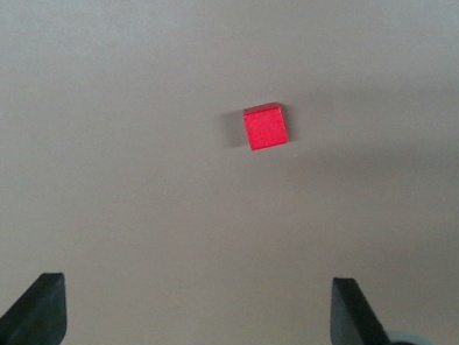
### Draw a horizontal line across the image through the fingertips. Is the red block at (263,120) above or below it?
above

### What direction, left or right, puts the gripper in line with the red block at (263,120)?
right

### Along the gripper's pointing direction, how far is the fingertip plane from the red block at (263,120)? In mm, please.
about 429 mm

